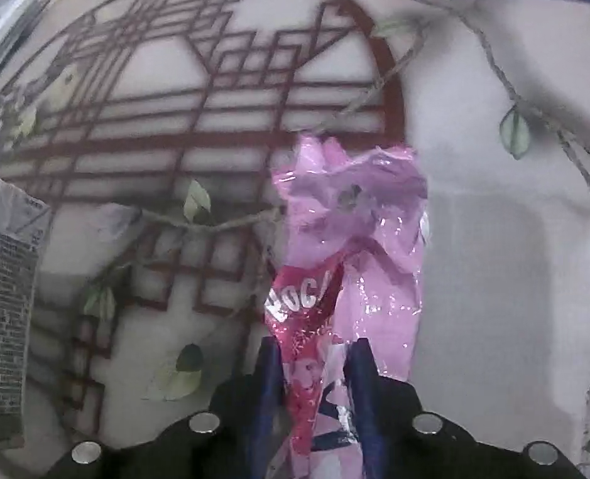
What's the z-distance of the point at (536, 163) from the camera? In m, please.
0.15 metres
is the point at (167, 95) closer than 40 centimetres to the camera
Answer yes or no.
Yes
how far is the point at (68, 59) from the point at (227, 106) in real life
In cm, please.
22 centimetres
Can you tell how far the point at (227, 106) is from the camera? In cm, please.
20 centimetres
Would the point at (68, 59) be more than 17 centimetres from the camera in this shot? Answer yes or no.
Yes
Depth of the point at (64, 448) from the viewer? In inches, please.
6 inches
